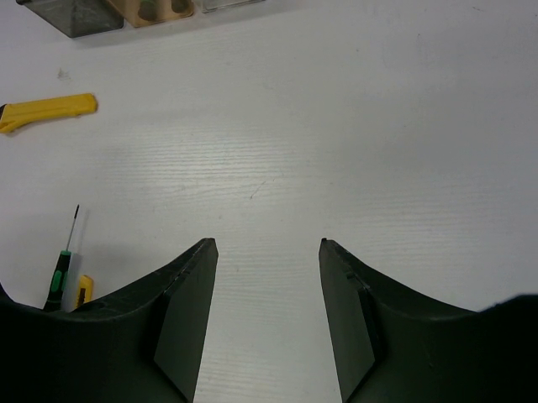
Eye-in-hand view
> If paint floods the photo upward from the bottom, does the screwdriver at (59, 280) stay clear of it longer than the yellow utility knife at (15, 115)?
no
> To bring the screwdriver at (59, 280) and the gripper together by moving only the gripper, which way should it go in the camera view: right or left?
left
> Which of the screwdriver at (59, 280) or the yellow utility knife at (15, 115) would a wiper moving downward from the image's top border reach sooner?
the yellow utility knife
